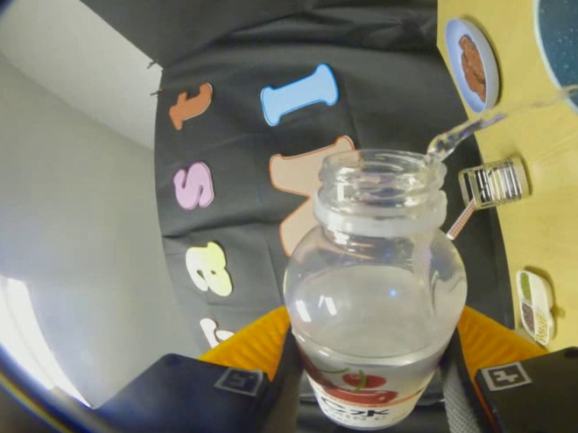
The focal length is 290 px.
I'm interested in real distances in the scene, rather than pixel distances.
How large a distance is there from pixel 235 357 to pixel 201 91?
126.8 cm

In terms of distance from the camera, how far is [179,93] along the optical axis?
1.201m

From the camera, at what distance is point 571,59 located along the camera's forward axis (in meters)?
0.070

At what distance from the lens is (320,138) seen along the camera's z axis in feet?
2.709

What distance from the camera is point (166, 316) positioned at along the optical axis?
2304 mm

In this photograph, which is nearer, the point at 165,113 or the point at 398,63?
the point at 398,63

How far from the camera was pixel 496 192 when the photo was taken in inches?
13.80

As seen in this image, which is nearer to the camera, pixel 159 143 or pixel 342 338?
pixel 342 338

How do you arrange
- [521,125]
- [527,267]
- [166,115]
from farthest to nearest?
[166,115], [527,267], [521,125]

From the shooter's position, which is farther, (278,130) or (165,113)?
(165,113)

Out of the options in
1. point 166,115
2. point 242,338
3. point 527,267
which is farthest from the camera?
point 166,115

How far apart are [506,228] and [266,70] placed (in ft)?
3.179

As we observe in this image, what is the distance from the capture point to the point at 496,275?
24.50 inches

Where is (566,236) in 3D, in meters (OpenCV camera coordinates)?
(0.350, 0.044, 0.242)

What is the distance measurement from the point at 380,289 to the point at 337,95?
33.46 inches

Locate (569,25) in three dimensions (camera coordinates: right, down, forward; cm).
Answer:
(13.5, -11.5, 5.7)

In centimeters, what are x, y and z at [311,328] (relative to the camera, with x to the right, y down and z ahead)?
(0.5, 4.4, 9.1)

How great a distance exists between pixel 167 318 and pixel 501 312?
8.308ft

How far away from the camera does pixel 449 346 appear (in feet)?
0.286

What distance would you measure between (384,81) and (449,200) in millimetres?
445

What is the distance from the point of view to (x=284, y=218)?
0.888 m

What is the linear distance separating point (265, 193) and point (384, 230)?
0.857m

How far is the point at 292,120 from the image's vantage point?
34.45 inches
